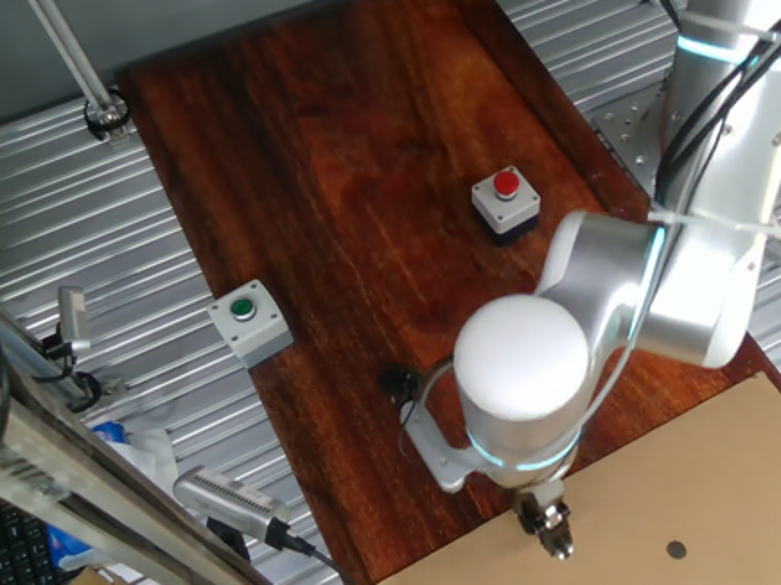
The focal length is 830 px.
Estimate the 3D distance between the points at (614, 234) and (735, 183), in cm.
10.3
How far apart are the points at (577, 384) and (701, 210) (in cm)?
16.2
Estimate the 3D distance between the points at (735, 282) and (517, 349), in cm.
18.5
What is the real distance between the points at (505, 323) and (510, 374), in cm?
3.5
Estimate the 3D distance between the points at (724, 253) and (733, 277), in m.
0.019
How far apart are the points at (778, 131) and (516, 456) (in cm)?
30.3
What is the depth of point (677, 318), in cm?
62.7
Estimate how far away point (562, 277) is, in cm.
61.3
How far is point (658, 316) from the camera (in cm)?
63.0
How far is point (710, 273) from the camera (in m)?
0.615
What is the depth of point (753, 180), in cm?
58.7
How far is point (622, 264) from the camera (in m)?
0.626
